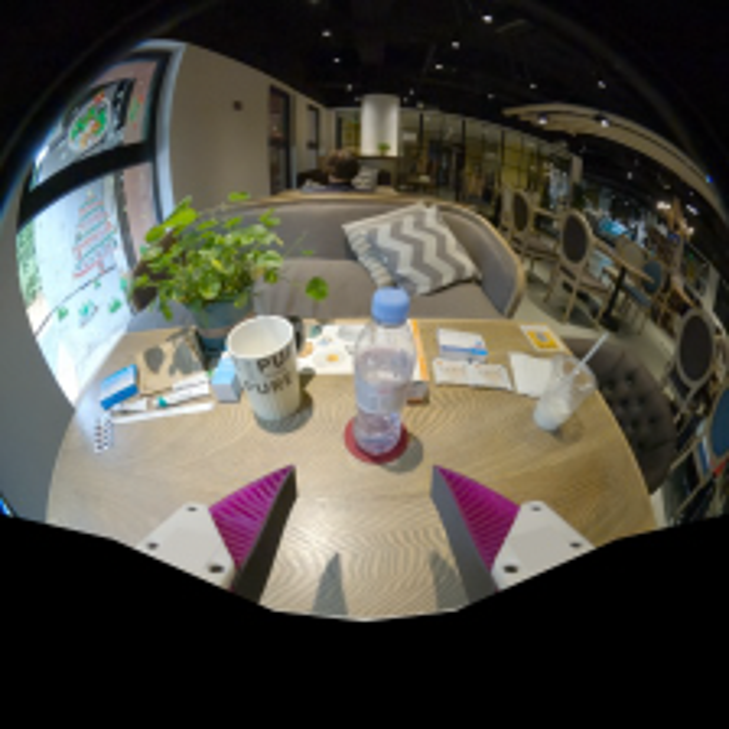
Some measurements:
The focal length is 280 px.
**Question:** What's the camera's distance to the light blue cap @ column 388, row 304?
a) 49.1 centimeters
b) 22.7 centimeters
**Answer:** b)

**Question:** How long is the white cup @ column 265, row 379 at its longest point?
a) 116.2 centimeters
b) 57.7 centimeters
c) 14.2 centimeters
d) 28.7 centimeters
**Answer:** c)

